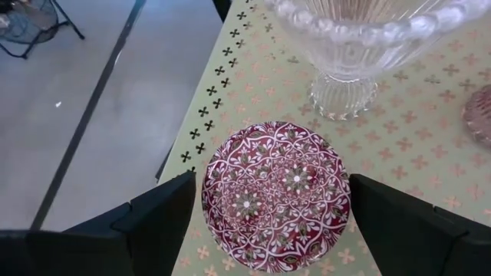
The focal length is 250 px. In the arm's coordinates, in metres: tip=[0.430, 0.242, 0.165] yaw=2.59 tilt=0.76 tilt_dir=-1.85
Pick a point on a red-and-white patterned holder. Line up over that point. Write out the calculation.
Red-and-white patterned holder: at (275, 195)
Going straight down, the gripper lands at: (270, 183)
Error right in the image ≈ 0.003 m
Error up in the image ≈ -0.007 m
Image right, in the arm's axes = (cos(yaw), sin(yaw)) = (cos(2.59), sin(2.59)) = (-0.852, 0.524)
Image up, in the arm's axes = (-sin(yaw), cos(yaw)) = (-0.524, -0.852)
Move = error right · image right + error up · image up = 0.003 · (-0.852, 0.524) + (-0.007) · (-0.524, -0.852) = (0.001, 0.008) m
Goal = tip + move = (0.430, 0.242) + (0.001, 0.008) = (0.431, 0.250) m
Distance to move = √(0.001² + 0.008²) = 0.008 m
Lined up before the move (within 0.02 m)? 0.008 < 0.02, so yes
